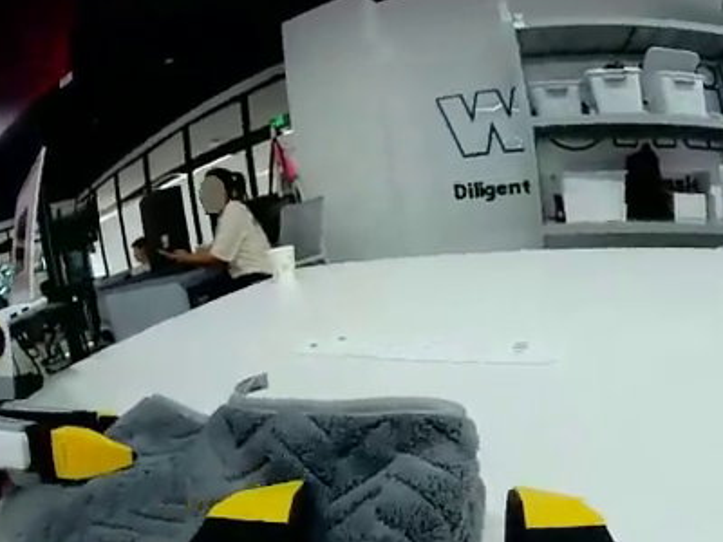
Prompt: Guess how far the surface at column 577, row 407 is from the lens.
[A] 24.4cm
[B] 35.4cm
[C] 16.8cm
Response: [A]

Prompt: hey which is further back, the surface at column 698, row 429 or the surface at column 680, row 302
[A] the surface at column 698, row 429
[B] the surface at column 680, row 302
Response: [B]

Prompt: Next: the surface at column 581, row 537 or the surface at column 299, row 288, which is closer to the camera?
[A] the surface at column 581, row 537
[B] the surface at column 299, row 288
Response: [A]

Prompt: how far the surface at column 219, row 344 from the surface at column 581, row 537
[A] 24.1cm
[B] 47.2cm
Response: [B]

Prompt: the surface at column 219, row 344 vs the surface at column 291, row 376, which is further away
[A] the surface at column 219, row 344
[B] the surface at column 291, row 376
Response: [A]

